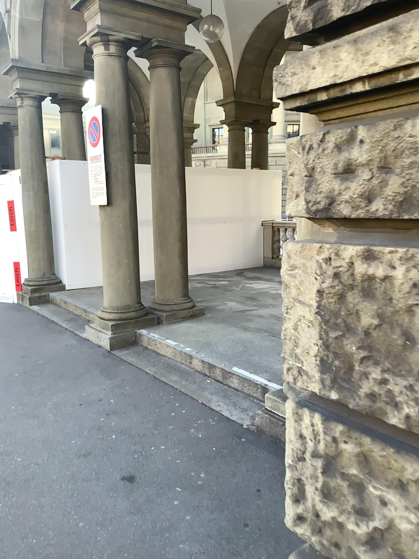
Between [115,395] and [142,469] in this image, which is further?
[115,395]

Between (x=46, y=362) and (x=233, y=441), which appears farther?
(x=46, y=362)

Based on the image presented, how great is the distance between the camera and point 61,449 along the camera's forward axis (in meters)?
2.92

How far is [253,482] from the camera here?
253 centimetres

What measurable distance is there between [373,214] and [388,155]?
0.15 meters

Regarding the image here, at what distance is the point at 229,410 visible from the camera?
3.43 meters

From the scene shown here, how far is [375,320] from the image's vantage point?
1.20m

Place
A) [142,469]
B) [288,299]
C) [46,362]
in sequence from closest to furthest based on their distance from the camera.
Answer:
[288,299] → [142,469] → [46,362]

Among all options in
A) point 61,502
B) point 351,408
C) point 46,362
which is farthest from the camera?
point 46,362

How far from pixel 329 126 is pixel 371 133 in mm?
161

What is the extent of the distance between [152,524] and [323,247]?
1667 millimetres

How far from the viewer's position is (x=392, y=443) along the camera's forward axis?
1.20m

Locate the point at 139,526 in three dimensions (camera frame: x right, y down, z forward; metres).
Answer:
(-0.33, 1.20, 2.20)

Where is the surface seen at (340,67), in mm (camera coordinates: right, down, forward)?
(331, -516, 1165)

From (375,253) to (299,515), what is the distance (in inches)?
35.7

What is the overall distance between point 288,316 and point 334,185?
418 mm

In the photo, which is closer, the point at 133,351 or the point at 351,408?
the point at 351,408

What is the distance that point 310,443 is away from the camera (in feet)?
4.69

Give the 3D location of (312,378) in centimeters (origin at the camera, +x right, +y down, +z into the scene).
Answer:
(31, 31, 139)

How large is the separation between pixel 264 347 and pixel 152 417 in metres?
1.33

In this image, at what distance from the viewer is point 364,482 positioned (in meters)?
1.28

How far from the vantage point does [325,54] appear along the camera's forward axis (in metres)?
1.21

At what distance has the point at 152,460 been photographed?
2.77 meters
